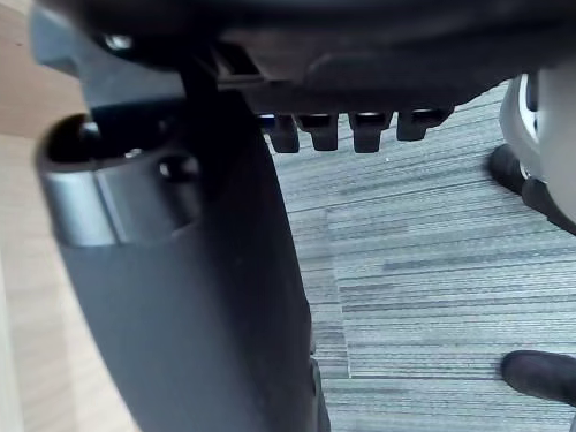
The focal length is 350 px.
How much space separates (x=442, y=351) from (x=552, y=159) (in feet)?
1.928

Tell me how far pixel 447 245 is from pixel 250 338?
566 millimetres

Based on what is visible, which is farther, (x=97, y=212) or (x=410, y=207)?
(x=410, y=207)

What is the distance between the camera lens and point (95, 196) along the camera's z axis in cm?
4.9

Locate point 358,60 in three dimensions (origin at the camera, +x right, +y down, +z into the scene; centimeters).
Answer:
(1.1, -2.4, 5.2)

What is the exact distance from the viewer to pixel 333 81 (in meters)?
0.060

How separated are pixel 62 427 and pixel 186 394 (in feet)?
2.520

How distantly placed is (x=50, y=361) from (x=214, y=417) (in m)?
0.733

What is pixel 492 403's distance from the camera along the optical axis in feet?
1.788

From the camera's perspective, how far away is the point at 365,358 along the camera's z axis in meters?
0.636

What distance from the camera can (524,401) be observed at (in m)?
0.524

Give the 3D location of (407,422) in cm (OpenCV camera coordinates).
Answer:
(20.9, 36.0, 60.8)

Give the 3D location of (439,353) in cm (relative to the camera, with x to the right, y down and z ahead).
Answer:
(25.7, 23.2, 57.7)

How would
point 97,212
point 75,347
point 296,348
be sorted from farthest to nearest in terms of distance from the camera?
point 75,347
point 296,348
point 97,212

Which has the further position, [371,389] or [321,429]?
[371,389]

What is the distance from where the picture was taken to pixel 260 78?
0.060m

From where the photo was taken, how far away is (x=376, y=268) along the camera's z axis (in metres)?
0.617

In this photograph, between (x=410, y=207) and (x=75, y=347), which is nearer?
(x=410, y=207)

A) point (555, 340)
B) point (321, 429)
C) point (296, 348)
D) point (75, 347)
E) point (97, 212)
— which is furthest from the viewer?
point (75, 347)

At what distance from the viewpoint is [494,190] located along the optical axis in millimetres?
522

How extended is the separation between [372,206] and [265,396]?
56.7 centimetres

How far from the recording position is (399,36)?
0.148 feet

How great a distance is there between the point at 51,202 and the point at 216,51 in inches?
1.23
